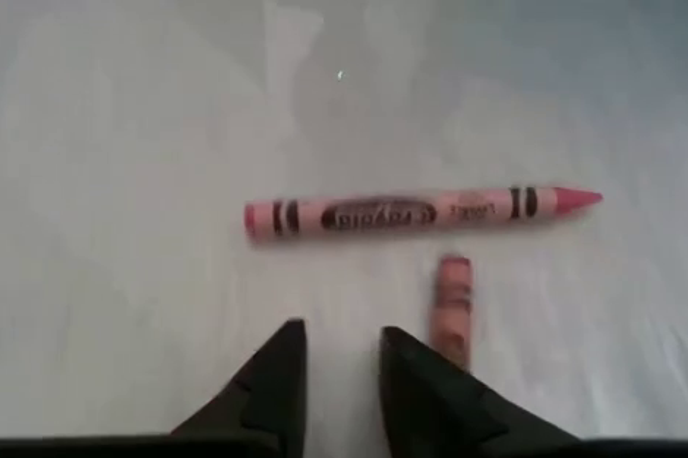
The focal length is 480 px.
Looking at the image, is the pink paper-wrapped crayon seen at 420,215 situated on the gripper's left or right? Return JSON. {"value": "right"}
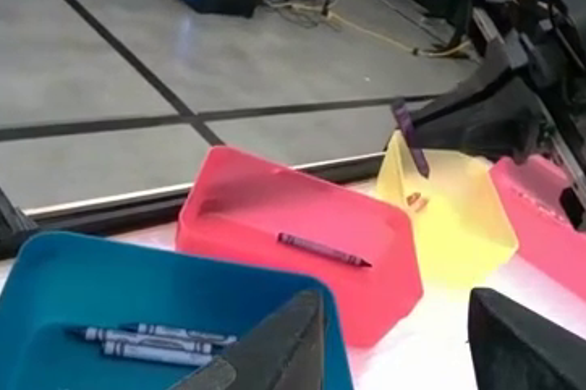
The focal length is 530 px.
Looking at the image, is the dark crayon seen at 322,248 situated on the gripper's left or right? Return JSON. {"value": "left"}
